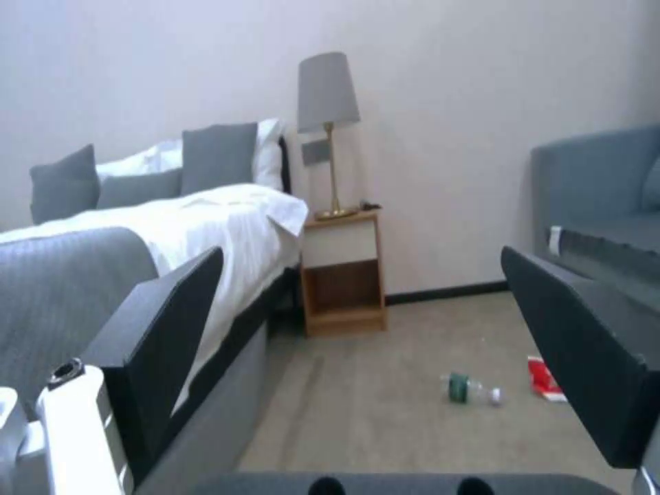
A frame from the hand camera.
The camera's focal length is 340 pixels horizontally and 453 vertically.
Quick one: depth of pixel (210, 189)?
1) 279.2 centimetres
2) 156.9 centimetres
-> 2
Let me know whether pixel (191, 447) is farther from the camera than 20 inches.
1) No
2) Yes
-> 2
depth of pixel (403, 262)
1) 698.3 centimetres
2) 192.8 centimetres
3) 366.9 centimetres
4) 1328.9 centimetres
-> 2
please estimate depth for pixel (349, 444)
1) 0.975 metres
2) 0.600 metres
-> 1
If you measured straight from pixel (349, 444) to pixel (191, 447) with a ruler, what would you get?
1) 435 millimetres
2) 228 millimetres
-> 1
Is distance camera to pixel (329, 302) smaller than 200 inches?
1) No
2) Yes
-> 2
